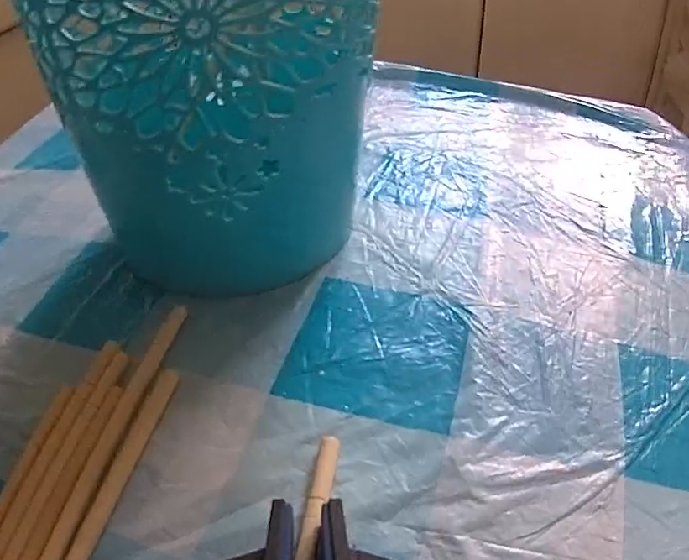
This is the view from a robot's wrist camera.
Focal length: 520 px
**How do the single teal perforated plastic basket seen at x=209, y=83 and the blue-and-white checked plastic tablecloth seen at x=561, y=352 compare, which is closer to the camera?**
single teal perforated plastic basket

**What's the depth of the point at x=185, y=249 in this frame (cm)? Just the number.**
16.9

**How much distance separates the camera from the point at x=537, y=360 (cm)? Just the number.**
16.2

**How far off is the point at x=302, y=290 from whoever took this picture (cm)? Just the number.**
18.7

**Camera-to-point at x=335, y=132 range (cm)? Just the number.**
16.2

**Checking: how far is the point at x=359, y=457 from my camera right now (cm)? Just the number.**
13.6

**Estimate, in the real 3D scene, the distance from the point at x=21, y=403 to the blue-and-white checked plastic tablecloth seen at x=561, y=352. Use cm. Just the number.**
18.6

